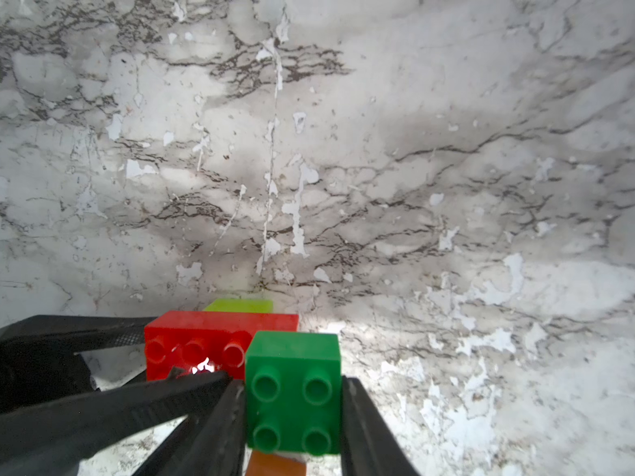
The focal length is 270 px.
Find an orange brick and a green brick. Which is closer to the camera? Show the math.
Orange brick: pixel (273, 470), depth ≈ 14.3 cm
Green brick: pixel (292, 362), depth ≈ 8.4 cm
Comparison: 8.4 < 14.3
Answer: green brick
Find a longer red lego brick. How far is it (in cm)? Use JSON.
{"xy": [186, 337], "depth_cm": 10.9}
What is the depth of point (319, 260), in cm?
14.0
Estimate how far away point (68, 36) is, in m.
0.15
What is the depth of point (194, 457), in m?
0.06
